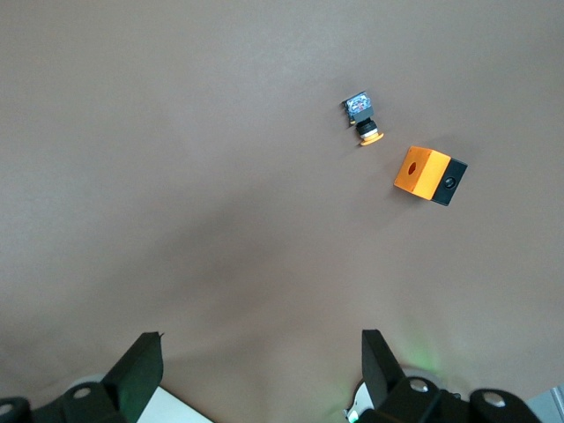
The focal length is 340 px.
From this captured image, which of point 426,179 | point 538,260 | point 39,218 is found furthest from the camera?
point 538,260

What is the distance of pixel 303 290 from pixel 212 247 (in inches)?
7.28

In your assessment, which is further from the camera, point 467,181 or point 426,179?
point 467,181

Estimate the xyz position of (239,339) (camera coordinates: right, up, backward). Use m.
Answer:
(-0.085, -0.242, -0.649)

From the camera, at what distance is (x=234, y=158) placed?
55.6cm

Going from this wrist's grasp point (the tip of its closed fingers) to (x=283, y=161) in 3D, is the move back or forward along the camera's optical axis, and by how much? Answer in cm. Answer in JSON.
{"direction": "forward", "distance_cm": 40.1}

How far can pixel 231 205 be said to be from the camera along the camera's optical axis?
57.7 centimetres

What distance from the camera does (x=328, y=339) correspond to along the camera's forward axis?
0.667 metres

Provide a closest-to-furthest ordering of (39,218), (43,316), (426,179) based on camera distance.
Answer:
(426,179) → (39,218) → (43,316)

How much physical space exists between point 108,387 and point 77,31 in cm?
54.5

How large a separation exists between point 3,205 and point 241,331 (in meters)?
0.451

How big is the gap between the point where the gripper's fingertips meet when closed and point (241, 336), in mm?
518

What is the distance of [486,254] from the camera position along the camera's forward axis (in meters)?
0.646

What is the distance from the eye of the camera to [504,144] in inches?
23.21

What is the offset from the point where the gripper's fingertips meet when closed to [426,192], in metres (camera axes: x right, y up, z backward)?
(0.230, 0.091, -0.358)

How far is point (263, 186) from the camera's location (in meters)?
0.573

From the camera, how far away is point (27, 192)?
540 millimetres

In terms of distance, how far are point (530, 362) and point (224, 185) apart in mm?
749

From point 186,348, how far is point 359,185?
442mm

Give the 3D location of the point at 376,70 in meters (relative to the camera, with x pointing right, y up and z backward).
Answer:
(0.147, 0.225, -0.538)

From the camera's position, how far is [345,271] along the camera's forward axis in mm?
630

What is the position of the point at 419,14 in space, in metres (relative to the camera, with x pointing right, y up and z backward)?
(0.208, 0.306, -0.520)

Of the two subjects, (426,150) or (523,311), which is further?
(523,311)

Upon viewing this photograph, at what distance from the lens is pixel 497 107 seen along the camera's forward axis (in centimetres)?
57.0

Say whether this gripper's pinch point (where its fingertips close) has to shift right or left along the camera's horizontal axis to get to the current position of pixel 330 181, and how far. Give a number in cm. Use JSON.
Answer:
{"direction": "right", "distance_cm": 8.9}

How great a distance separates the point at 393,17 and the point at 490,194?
0.350m

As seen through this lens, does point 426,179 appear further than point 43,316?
No
